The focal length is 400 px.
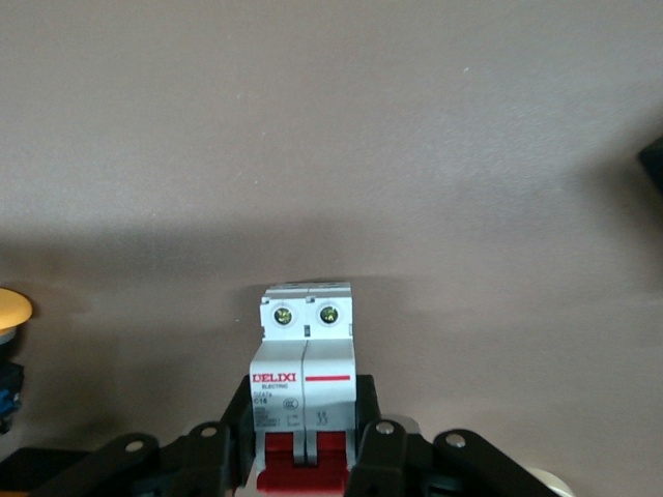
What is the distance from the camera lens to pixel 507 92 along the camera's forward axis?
0.186m

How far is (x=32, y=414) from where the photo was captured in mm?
214

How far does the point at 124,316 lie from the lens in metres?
0.206

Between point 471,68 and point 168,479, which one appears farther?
point 471,68

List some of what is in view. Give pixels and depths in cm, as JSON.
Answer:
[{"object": "circuit breaker", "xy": [305, 378], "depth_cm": 13.9}]

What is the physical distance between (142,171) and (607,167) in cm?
22.4

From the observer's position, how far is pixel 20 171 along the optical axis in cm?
19.8

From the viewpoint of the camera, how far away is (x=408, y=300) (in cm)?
19.9

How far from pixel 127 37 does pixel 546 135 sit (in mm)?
204

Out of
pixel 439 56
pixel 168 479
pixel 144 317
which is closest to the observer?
pixel 168 479

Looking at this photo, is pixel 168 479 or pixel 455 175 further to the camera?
pixel 455 175

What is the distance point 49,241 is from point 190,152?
0.285ft

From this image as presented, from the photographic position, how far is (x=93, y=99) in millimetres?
193

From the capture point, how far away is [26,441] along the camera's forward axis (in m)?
0.216

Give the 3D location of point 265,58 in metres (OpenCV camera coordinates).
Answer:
(-0.032, -0.090, 0.188)

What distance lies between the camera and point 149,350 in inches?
8.16

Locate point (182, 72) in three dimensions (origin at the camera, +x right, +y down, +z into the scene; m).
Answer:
(-0.072, -0.085, 0.190)

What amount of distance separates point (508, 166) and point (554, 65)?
0.163ft
